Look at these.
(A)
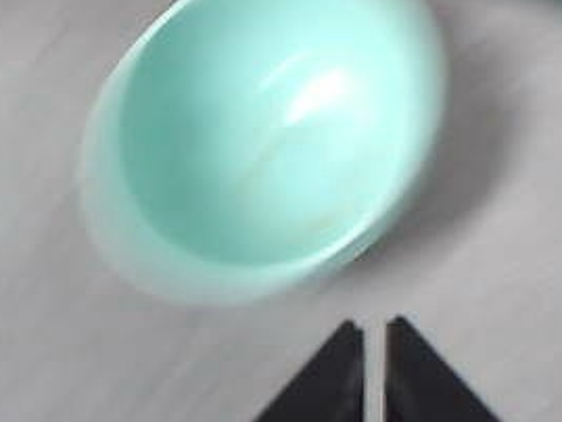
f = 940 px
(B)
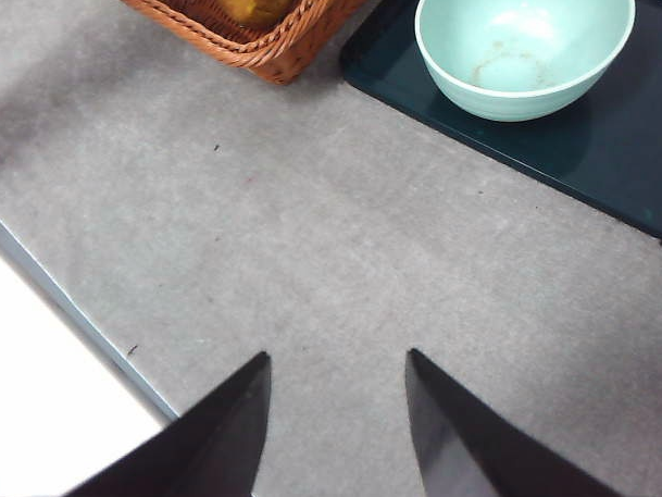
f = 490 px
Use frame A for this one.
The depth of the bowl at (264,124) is 37.9 centimetres.
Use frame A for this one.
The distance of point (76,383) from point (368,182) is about 13.6 centimetres.
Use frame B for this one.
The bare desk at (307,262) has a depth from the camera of 32.4 centimetres.
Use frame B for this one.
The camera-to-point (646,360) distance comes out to 25.6 centimetres.
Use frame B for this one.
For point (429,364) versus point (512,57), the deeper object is point (512,57).
